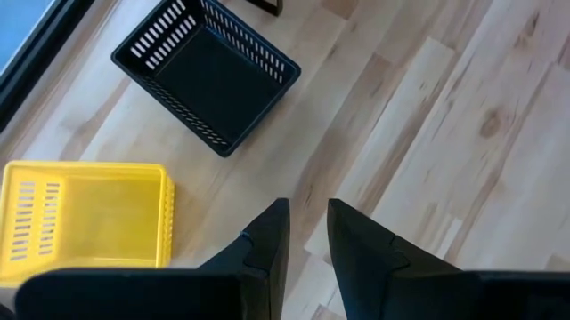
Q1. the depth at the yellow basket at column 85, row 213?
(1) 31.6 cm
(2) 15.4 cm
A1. 1

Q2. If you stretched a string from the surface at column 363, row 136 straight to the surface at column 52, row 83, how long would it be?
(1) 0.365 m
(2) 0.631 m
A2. 1

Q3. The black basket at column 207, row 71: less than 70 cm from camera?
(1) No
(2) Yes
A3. 2

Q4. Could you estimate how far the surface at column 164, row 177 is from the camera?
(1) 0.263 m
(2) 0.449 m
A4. 1

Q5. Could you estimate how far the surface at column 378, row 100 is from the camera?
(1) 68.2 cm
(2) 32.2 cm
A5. 2

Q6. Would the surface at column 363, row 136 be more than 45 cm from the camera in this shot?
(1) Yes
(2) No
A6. 2

